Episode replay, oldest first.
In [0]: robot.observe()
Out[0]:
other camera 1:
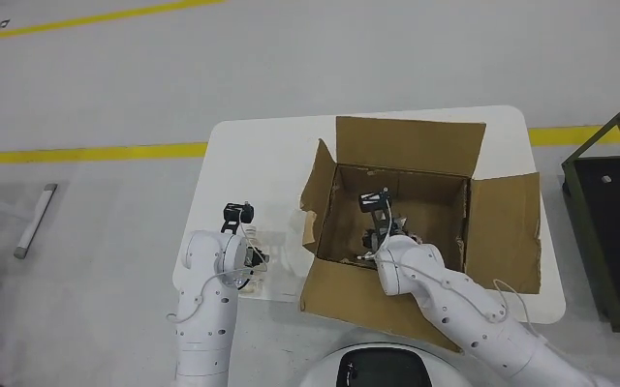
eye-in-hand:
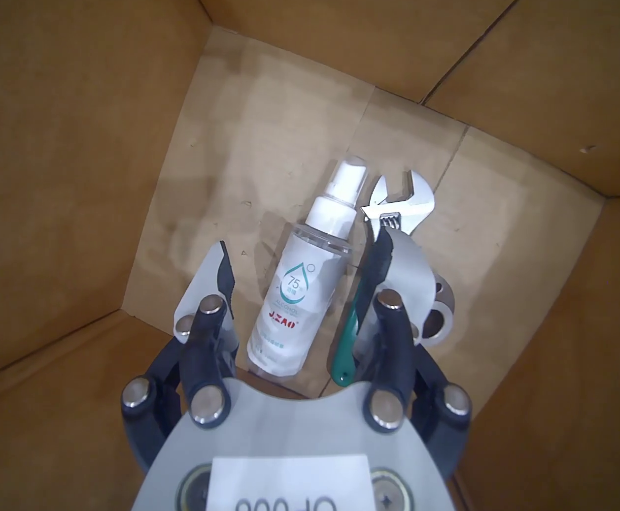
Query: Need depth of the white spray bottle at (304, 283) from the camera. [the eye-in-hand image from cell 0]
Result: 130 mm
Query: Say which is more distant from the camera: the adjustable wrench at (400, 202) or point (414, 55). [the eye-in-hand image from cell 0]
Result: the adjustable wrench at (400, 202)
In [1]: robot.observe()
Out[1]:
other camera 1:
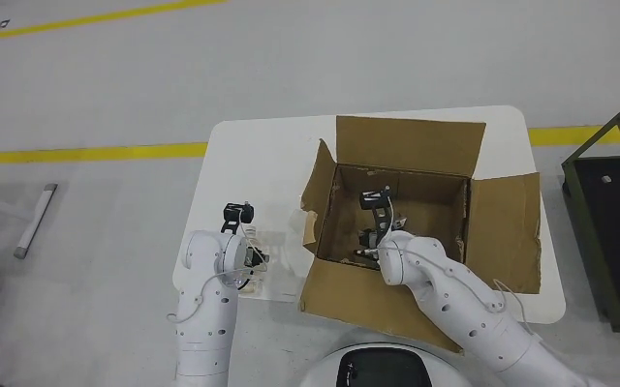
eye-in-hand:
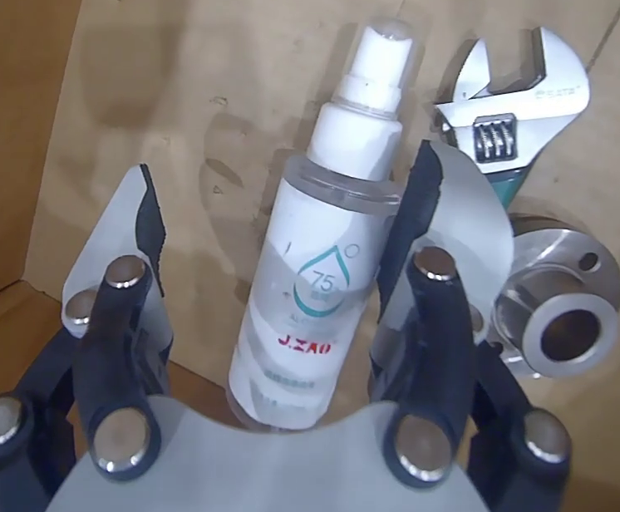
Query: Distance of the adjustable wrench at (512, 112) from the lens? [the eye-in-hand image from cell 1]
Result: 122 mm
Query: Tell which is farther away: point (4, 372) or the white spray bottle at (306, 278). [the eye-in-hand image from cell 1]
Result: point (4, 372)
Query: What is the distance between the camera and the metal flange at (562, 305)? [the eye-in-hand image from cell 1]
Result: 131 mm
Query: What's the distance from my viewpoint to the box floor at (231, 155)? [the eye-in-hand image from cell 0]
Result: 155 mm
